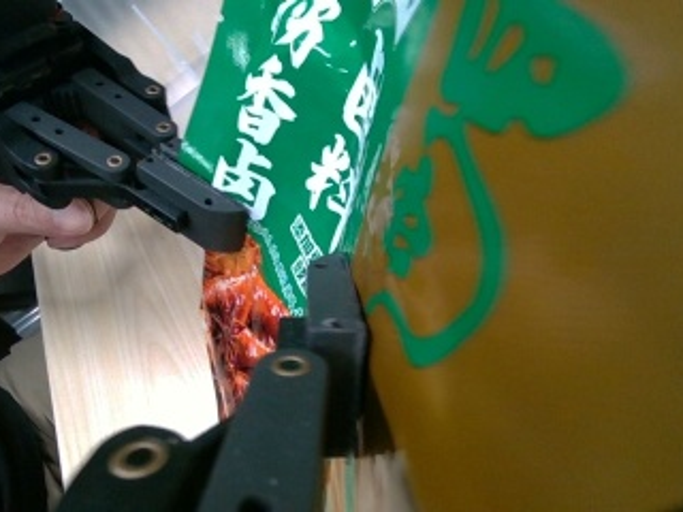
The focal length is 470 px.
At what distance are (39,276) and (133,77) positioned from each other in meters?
0.20

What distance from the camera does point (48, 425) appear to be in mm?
358

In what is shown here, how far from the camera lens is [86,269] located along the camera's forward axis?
29.9 centimetres

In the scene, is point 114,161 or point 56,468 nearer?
point 114,161

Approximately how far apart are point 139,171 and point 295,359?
115mm

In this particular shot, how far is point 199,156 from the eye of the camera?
16.6 cm

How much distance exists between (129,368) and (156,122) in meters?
0.14

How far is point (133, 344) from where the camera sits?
25.2 cm

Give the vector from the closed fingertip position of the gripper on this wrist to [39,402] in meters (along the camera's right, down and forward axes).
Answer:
(-0.250, 0.115, 0.252)

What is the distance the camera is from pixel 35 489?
0.33m

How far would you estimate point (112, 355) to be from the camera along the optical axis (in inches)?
9.94

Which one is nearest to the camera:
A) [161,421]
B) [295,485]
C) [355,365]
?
[295,485]

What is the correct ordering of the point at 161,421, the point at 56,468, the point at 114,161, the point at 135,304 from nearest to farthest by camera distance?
the point at 114,161 < the point at 161,421 < the point at 135,304 < the point at 56,468

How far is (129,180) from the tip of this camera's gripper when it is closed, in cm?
9.5

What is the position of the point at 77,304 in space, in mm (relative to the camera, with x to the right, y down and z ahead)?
(-169, 31, 284)

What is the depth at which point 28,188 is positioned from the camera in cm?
15.4

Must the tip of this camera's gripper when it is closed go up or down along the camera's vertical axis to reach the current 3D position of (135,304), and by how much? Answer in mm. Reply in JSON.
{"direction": "down", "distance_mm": 22}

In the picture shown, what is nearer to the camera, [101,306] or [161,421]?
[161,421]

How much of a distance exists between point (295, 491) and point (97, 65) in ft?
0.65

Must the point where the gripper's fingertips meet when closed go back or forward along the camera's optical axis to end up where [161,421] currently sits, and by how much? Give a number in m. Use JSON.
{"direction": "forward", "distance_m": 0.107}

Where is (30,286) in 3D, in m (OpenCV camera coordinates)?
(-0.866, 0.086, 1.221)

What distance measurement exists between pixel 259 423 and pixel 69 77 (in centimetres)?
17.9

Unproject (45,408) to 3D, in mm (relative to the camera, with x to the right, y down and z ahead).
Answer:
(-244, 126, 362)

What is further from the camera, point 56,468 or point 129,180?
point 56,468

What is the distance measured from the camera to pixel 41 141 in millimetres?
156

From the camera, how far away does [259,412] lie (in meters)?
0.06
